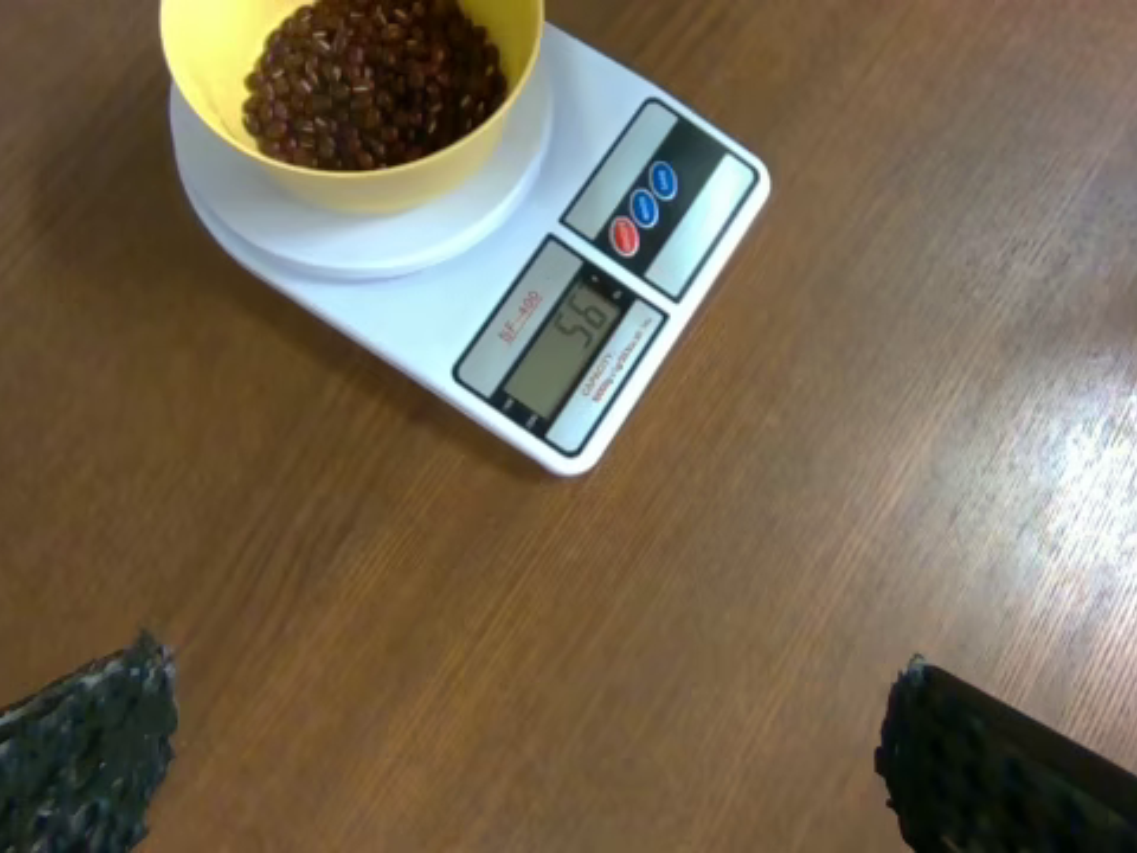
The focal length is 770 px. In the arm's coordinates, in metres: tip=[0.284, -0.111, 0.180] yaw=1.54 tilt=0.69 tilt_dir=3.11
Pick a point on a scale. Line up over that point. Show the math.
Scale: pixel (522, 292)
Spot straight below the gripper: (540, 644)
Error right in the picture ≈ -0.007 m
Error up in the picture ≈ 0.128 m
Picture right, in the arm's axes = (cos(yaw), sin(yaw)) = (cos(1.54), sin(1.54)) = (0.031, 1.000)
Picture up, in the arm's axes = (-sin(yaw), cos(yaw)) = (-1.000, 0.031)
Move = error right × picture right + error up × picture up = -0.007 × (0.031, 1.000) + 0.128 × (-1.000, 0.031) = (-0.128, -0.003) m
Target = tip + move = (0.284, -0.111) + (-0.128, -0.003) = (0.156, -0.114) m
Distance to move = √((-0.128)² + (-0.003)²) = 0.128 m
Lined up already (within 0.02 m)? 0.128 ≥ 0.02, so no
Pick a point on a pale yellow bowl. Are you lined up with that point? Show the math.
Pale yellow bowl: pixel (221, 60)
Spot straight below the gripper: (540, 644)
Error right in the picture ≈ -0.109 m
Error up in the picture ≈ 0.192 m
Picture right, in the arm's axes = (cos(yaw), sin(yaw)) = (cos(1.54), sin(1.54)) = (0.031, 1.000)
Picture up, in the arm's axes = (-sin(yaw), cos(yaw)) = (-1.000, 0.031)
Move = error right × picture right + error up × picture up = -0.109 × (0.031, 1.000) + 0.192 × (-1.000, 0.031) = (-0.195, -0.103) m
Target = tip + move = (0.284, -0.111) + (-0.195, -0.103) = (0.089, -0.214) m
Distance to move = √((-0.195)² + (-0.103)²) = 0.221 m
Lined up (within 0.02 m)? 0.221 ≥ 0.02, so no
